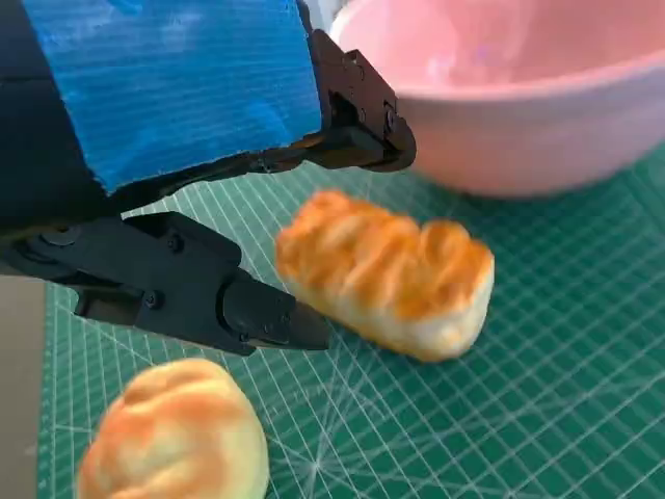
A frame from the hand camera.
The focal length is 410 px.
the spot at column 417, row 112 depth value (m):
0.169
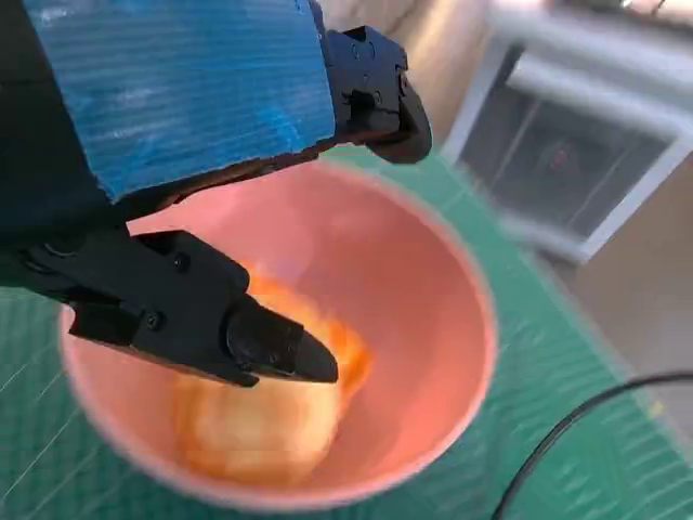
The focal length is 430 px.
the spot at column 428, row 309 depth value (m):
0.251
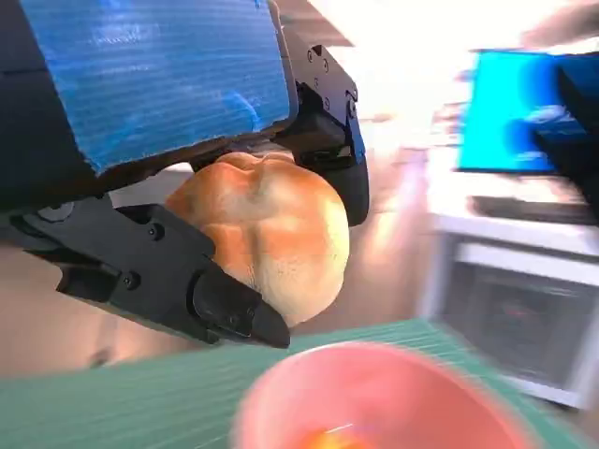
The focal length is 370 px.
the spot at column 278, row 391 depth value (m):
0.310
